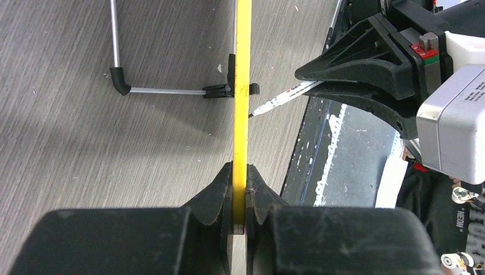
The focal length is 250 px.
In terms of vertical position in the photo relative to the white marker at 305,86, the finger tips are further down.
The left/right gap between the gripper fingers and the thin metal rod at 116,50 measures 4 inches left.
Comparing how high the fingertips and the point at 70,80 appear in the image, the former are lower.
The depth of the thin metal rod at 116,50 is 9 inches.
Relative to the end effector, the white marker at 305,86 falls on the right.
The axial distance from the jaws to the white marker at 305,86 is 4 inches.
